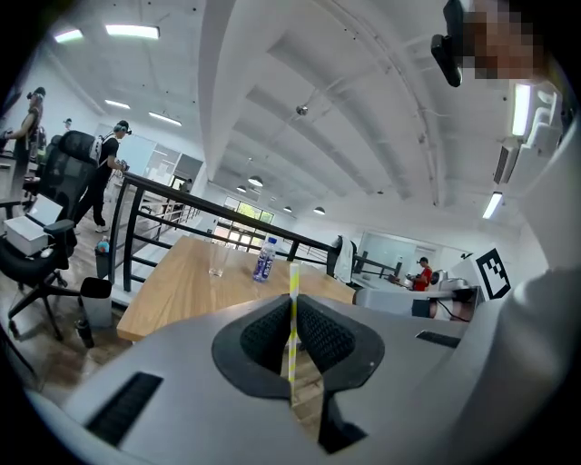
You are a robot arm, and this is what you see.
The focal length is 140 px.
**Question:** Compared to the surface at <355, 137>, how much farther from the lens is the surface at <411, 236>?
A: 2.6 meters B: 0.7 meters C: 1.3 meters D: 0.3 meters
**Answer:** C

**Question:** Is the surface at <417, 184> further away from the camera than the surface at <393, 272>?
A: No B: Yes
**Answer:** A

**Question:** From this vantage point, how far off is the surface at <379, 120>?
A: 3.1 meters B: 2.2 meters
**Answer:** B

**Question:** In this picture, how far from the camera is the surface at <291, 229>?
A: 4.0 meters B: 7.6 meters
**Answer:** B

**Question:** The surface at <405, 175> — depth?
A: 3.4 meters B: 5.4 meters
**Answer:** A

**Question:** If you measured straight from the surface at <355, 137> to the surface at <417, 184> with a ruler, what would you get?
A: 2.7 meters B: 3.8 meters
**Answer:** A

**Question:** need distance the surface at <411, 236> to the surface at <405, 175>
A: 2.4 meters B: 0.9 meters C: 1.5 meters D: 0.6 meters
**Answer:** A

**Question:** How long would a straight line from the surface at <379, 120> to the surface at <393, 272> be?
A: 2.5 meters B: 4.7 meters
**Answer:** B

